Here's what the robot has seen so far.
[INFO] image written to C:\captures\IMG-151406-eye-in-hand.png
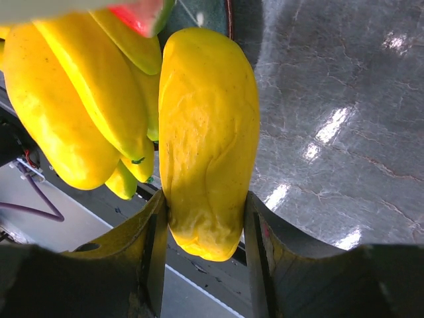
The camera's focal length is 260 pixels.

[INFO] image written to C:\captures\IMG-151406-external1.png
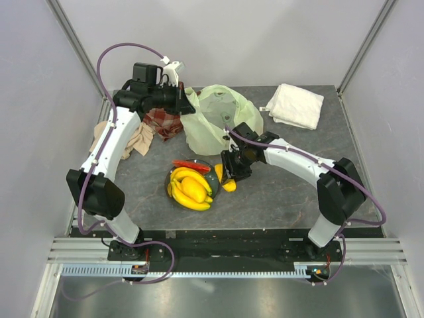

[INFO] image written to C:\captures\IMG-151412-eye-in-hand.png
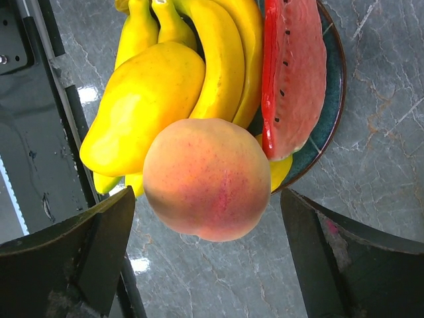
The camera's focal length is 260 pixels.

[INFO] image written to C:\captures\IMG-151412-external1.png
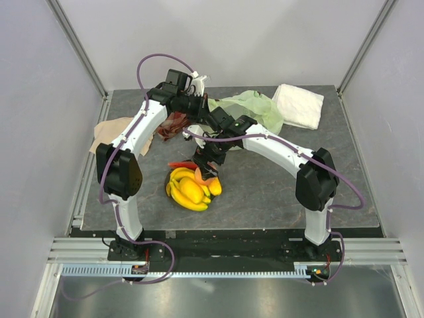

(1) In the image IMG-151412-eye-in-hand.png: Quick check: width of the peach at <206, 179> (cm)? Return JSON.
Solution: {"result_cm": 7.3}
